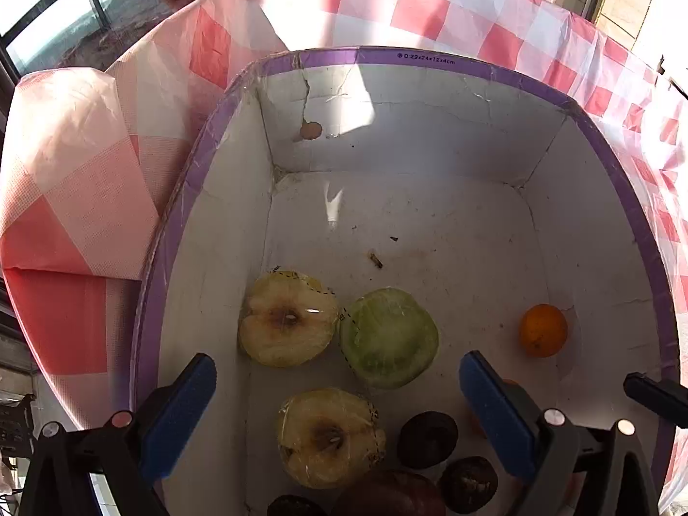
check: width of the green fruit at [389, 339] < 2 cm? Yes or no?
no

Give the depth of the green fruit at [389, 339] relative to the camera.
~15.8 cm

